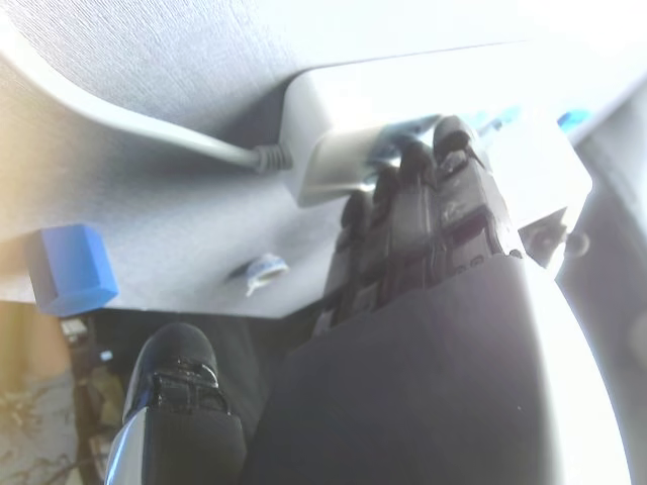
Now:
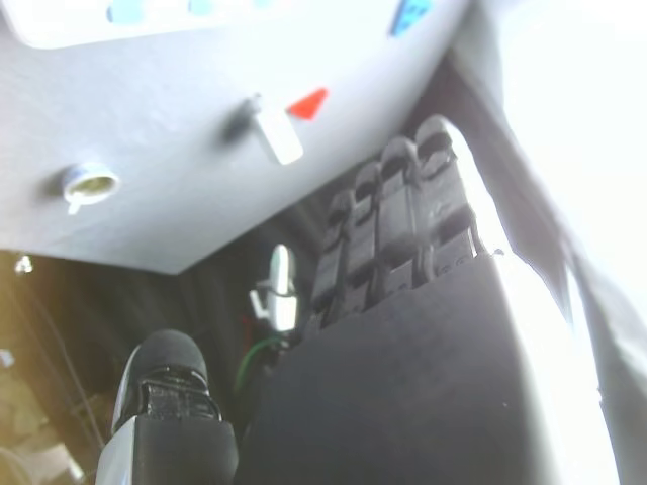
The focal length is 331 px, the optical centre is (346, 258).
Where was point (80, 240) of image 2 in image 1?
[233, 303]
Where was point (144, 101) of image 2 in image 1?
[329, 213]
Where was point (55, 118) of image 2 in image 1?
[265, 232]
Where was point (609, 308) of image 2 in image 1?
out of view
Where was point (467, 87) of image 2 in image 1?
[598, 171]
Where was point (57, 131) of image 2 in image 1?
[261, 239]
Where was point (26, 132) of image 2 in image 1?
[242, 242]
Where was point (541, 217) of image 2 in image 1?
out of view
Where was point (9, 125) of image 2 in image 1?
[234, 240]
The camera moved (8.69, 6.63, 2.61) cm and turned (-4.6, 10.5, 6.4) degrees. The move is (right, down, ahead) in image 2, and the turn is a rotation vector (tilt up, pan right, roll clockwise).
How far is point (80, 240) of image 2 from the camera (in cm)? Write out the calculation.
In image 1: (233, 303)
Lens distortion: small
Corrected for the turn = (233, 303) rotated by (4.6, -10.5, -6.4) degrees = (166, 296)
Disparity in x = 166 − 80 = 86 px
Pixels from centre = 166 − 346 = -180 px
Depth = (focal length × move right − pixels from centre × move ahead) / disparity = (331 × 8.69 − (-180) × 2.61) / 86 = (2876.39 − (-469.8)) / 86 = 3346.19 / 86 = 38.9 cm
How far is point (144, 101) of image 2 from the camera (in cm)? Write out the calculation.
In image 1: (329, 213)
Lens distortion: small
Corrected for the turn = (329, 213) rotated by (4.6, -10.5, -6.4) degrees = (260, 190)
Disparity in x = 260 − 144 = 116 px
Pixels from centre = 260 − 346 = -86 px
Depth = (focal length × move right − pixels from centre × move ahead) / disparity = (331 × 8.69 − (-86) × 2.61) / 116 = (2876.39 − (-224.46)) / 116 = 3100.85 / 116 = 26.7 cm
